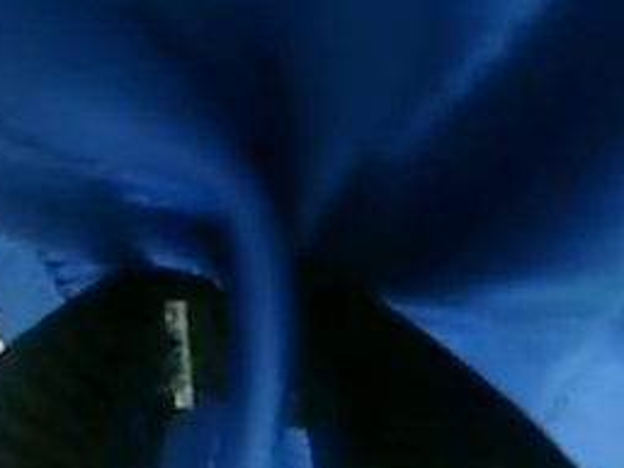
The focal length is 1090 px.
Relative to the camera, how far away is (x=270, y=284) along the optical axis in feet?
0.408

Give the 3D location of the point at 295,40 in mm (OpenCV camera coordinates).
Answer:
(-2, -20, 112)

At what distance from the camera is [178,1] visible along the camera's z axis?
0.111 meters

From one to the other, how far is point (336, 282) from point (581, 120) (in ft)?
0.112

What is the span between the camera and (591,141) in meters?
0.111

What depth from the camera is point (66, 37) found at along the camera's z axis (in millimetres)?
113

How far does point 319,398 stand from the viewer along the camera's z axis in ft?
0.370

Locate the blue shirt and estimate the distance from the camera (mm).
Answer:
(518, 18), 106 mm

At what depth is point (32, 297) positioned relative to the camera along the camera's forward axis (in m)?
0.139

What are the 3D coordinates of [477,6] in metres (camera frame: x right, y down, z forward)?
(0.016, -0.022, 0.106)

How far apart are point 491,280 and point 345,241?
17mm

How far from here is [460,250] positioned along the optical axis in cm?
12.2

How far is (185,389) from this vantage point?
0.418 feet

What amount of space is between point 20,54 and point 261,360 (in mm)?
43
